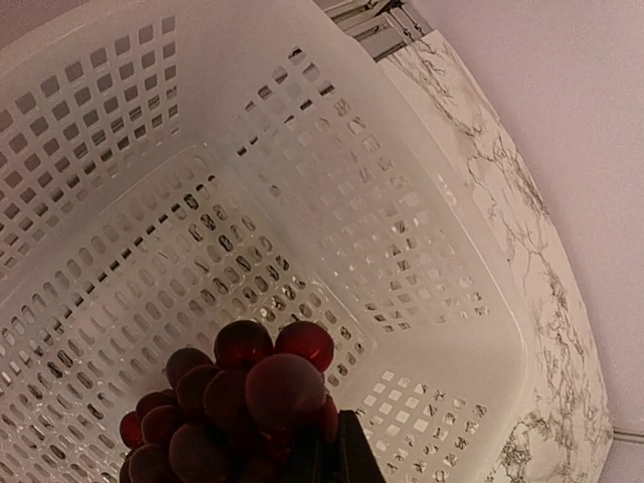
am i right that the spot at [353, 32] is further from camera than the white basket near [422, 201] Answer: yes
am i right that the dark purple grapes near [242, 397] is further from camera than the spot at [286, 41] Answer: no
am i right that the spot at [443, 165] is further from camera than the spot at [574, 165] Answer: no
am i right that the spot at [410, 68] is further from camera than the spot at [500, 352] Answer: yes
